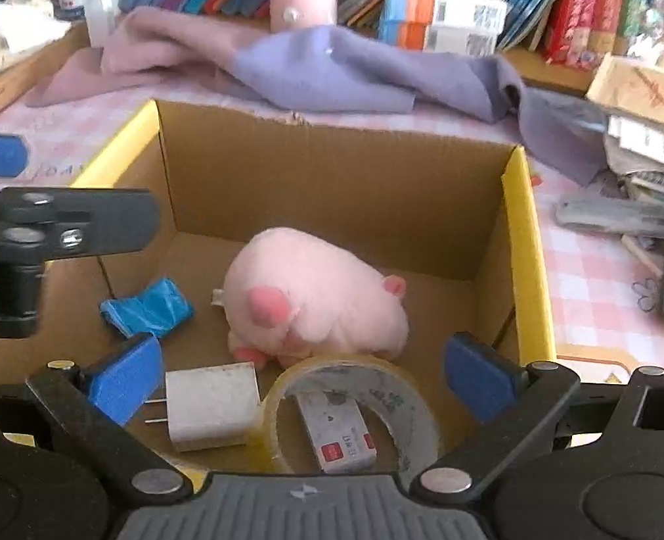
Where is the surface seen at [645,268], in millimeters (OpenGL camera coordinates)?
(275, -6, -367)

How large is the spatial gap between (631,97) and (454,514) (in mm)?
488

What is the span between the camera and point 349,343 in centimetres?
25.5

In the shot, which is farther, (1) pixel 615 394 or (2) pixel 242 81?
(2) pixel 242 81

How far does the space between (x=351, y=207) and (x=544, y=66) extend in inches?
16.53

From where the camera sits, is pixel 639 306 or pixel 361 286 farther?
pixel 639 306

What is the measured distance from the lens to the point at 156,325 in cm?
29.0

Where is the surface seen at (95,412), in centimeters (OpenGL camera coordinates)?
(-3.8, -2.4, -7.1)

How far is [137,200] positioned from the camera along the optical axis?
13.3cm

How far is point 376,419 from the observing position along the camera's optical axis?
0.877ft

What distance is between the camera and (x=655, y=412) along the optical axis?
0.075m

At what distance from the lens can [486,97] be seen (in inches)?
19.41

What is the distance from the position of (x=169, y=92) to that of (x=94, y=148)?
0.131 m

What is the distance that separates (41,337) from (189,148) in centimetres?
15.9

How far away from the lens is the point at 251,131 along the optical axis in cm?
29.5

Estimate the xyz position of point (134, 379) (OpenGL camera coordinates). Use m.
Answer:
(-0.046, -0.027, -0.109)

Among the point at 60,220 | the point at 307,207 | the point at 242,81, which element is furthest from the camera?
the point at 242,81

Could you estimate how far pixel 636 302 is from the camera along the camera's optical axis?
0.344m

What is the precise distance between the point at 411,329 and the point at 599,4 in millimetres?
536

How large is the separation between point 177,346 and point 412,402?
15.3 cm

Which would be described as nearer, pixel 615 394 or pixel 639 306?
pixel 615 394

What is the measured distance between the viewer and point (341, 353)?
254mm

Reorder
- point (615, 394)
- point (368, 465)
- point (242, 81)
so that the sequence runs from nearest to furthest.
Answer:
point (615, 394) < point (368, 465) < point (242, 81)
